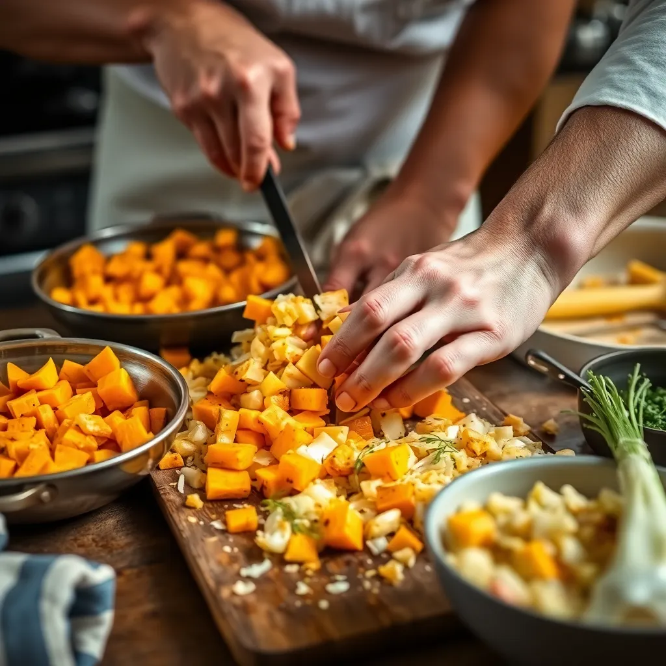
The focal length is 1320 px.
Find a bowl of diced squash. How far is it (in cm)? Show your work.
Location: (162, 280)
Edges: (36, 294), (290, 270)
Span in the image = √((290 − 36)² + (294 − 270)²) = 255 px
Physical span ≈ 24.5 cm
Depth = focal length × physical span / span in the image = 1320 × 24.5 / 255 = 126.8 cm
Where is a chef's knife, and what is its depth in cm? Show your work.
Location: (289, 233)
Edges: (266, 170), (313, 295)
Span in the image = √((313 − 266)² + (295 − 170)²) = 134 px
Physical span ≈ 12.3 cm
Depth = focal length × physical span / span in the image = 1320 × 12.3 / 134 = 121.2 cm
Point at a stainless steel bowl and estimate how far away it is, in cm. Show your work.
Location: (149, 326)
Edges: (34, 289), (292, 289)
Span in the image = 292 − 34 = 258 px
Physical span ≈ 23.1 cm
Depth = focal length × physical span / span in the image = 1320 × 23.1 / 258 = 118.2 cm
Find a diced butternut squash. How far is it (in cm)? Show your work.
Location: (472, 528)
Edges: (447, 525), (496, 531)
Span in the image = √((496 − 447)² + (531 − 525)²) = 49 px
Physical span ≈ 3.1 cm
Depth = focal length × physical span / span in the image = 1320 × 3.1 / 49 = 83.5 cm
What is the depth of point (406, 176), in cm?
134.6
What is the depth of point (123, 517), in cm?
99.3
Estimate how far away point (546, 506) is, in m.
0.852
